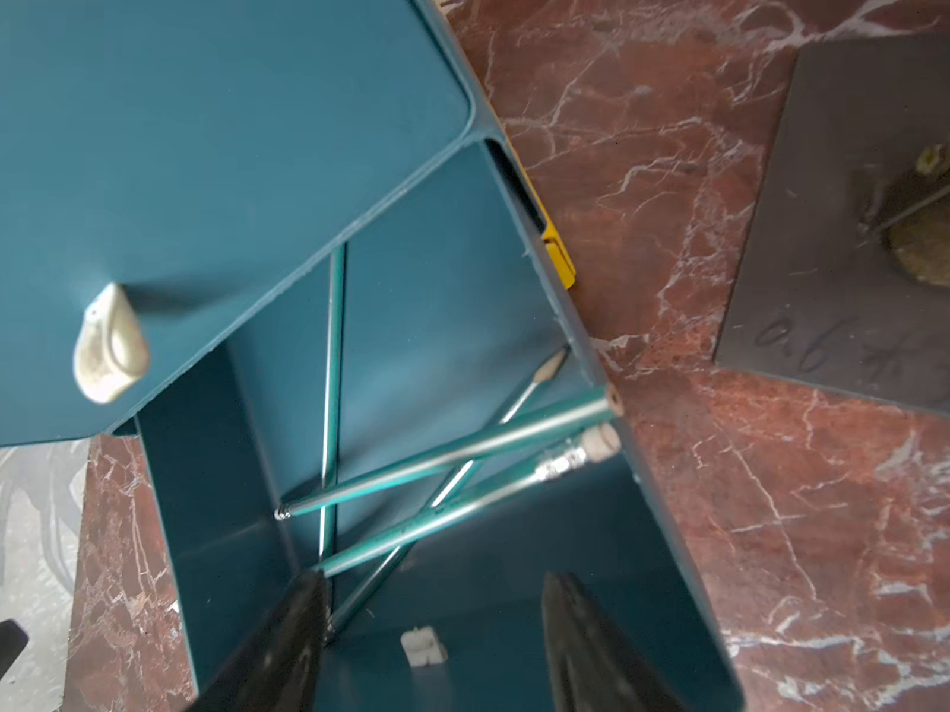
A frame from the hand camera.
Question: Need to align with the drawer at column 456, row 317: what's my horizontal and vertical correction? Answer in a sentence.
Answer: The end effector points straight at the drawer at column 456, row 317 after shifting 0.008m to the right and 0.026m up.

Question: How far should the end effector advance along its axis to be level with the drawer at column 456, row 317? Answer in a sentence.
Answer: Along where the gripper points, the separation between its tips and the drawer at column 456, row 317 is 0.097m.

